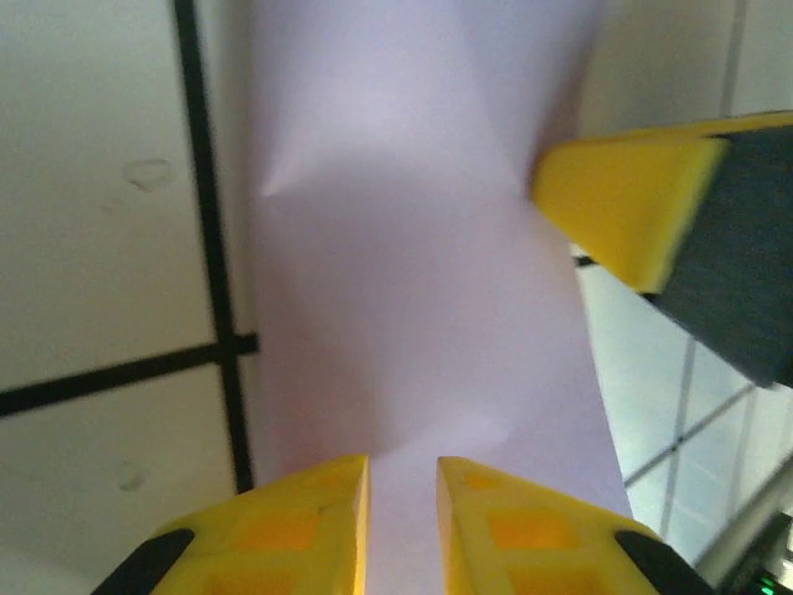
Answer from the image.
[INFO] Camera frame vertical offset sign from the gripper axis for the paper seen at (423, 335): up
